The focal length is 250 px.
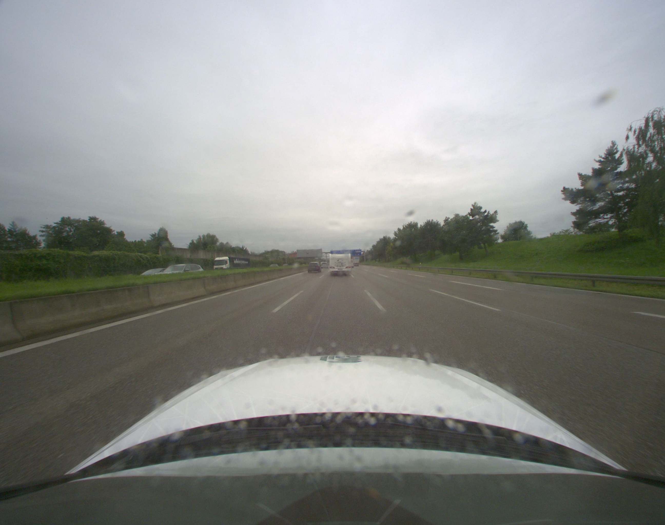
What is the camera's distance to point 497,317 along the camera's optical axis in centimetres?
669

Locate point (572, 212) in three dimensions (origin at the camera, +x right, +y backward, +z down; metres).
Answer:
(26.14, -27.65, -5.34)

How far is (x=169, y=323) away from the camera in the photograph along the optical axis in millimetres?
6465

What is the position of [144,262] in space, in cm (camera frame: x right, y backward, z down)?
(-3440, -4442, 28)

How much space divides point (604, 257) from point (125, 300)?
35329 mm

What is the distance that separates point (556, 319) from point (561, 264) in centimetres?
2458

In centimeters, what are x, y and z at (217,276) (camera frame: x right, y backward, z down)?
(-660, -1378, 87)

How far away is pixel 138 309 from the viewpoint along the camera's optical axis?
7.97 meters

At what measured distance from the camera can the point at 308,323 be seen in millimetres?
6260

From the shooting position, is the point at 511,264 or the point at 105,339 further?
the point at 511,264

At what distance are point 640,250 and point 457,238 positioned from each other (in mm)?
28022

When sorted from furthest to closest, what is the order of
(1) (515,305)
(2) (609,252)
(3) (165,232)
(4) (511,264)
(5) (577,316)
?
(3) (165,232) → (4) (511,264) → (2) (609,252) → (1) (515,305) → (5) (577,316)

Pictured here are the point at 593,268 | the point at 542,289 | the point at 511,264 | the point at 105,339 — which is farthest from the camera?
the point at 511,264

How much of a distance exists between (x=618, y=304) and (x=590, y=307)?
1530 mm

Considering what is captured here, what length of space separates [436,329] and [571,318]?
404cm

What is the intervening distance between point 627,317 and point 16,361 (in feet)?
42.7

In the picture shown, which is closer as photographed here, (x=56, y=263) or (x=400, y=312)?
(x=400, y=312)

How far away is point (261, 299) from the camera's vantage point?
10718mm

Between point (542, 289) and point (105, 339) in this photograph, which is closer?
point (105, 339)

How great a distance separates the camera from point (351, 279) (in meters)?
23.2

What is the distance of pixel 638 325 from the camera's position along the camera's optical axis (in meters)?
5.70

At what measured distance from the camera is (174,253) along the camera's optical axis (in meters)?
54.1

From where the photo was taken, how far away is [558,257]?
2849 centimetres
